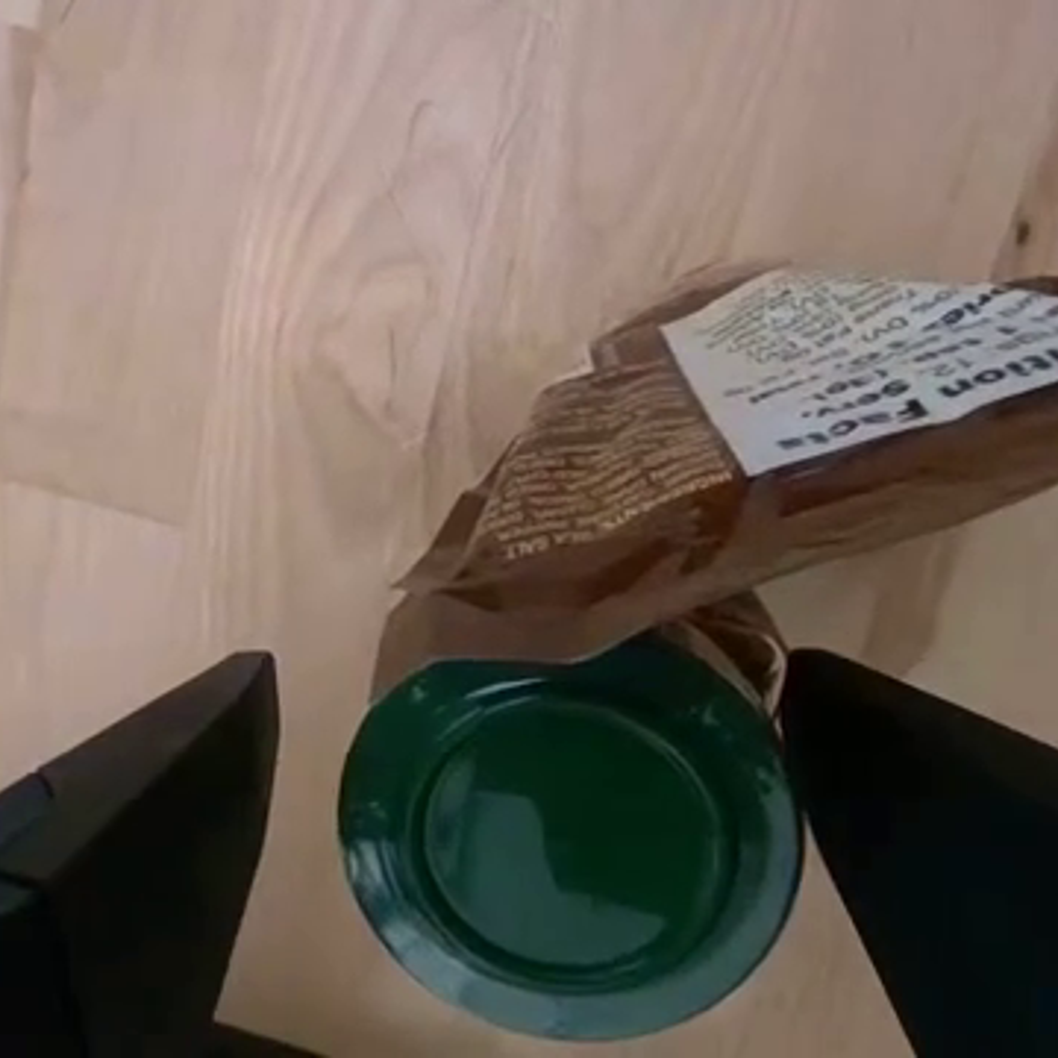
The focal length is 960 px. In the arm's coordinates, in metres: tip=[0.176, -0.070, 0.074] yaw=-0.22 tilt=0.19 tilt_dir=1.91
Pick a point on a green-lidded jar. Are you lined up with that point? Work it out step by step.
Green-lidded jar: pixel (571, 839)
Spot straight below the gripper: (521, 704)
Offset right in the image: about 0.005 m
Offset up in the image: about -0.004 m
Image right, in the arm's axes = (cos(yaw), sin(yaw)) = (cos(-0.22), sin(-0.22)) = (0.976, -0.218)
Image up, in the arm's axes = (-sin(yaw), cos(yaw)) = (0.218, 0.976)
Move = offset right * image right + offset up * image up = 0.005 * (0.976, -0.218) + (-0.004) * (0.218, 0.976) = (0.004, -0.005) m
New position = tip + move = (0.176, -0.070) + (0.004, -0.005) = (0.180, -0.075) m
Distance to move = sqrt(0.004^2 + (-0.005)^2) = 0.006 m
Lined up (within 0.02 m)? 0.006 < 0.02, so yes
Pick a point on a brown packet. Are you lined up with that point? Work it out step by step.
Brown packet: pixel (809, 442)
Spot straight below the gripper: (521, 704)
Offset right in the image: about 0.026 m
Offset up in the image: about 0.032 m
Image right, in the arm's axes = (cos(yaw), sin(yaw)) = (cos(-0.22), sin(-0.22)) = (0.976, -0.218)
Image up, in the arm's axes = (-sin(yaw), cos(yaw)) = (0.218, 0.976)
Move = offset right * image right + offset up * image up = 0.026 * (0.976, -0.218) + 0.032 * (0.218, 0.976) = (0.032, 0.026) m
New position = tip + move = (0.176, -0.070) + (0.032, 0.026) = (0.208, -0.044) m
Distance to move = sqrt(0.032^2 + 0.026^2) = 0.041 m
Lined up (within 0.02 m)? 0.041 >= 0.02, so no
